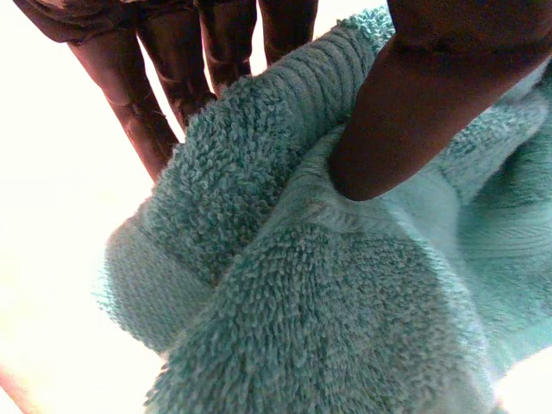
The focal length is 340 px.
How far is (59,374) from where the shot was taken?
59.8 centimetres

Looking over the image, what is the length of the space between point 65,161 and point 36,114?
0.091 meters

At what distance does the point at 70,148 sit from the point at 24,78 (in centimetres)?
13.4

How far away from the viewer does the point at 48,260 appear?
0.590 meters

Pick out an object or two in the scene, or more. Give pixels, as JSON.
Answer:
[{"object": "terry towel", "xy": [328, 285]}]

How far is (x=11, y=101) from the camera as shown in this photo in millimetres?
568

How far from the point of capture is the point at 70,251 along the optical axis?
0.600 meters

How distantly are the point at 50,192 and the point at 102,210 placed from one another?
0.290 ft

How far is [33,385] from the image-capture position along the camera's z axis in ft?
1.923

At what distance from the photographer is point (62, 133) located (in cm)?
59.2

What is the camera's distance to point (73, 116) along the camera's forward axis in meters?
0.596

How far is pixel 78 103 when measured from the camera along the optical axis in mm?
597

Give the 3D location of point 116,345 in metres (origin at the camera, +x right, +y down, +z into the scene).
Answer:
(-0.298, 0.253, 0.626)

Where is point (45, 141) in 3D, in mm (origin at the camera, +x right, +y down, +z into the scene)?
(-403, -120, 584)

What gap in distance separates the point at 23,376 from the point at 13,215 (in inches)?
11.02
